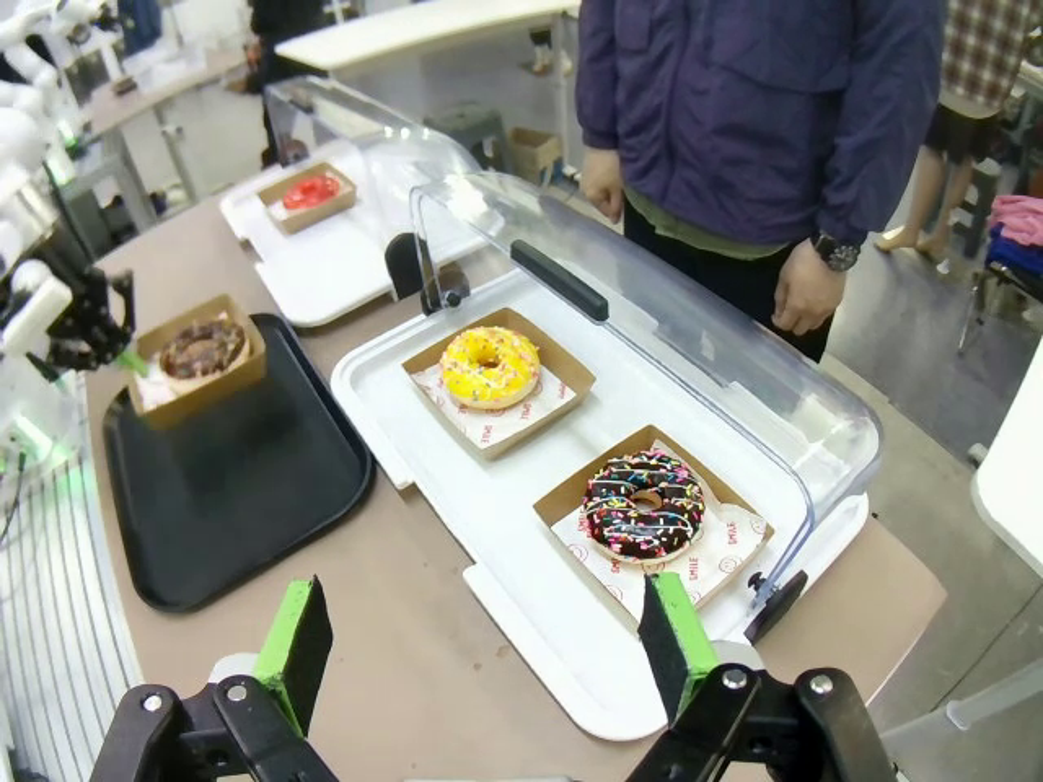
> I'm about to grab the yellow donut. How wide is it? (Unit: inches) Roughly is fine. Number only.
4
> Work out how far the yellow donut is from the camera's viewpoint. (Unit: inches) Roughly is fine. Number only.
23
